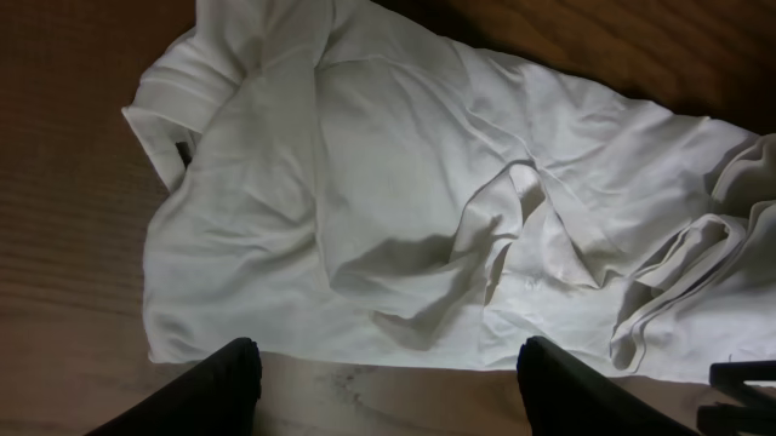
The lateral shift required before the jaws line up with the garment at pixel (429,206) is 1.9 centimeters to the right.
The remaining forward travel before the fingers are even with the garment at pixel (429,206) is 10.0 centimeters.
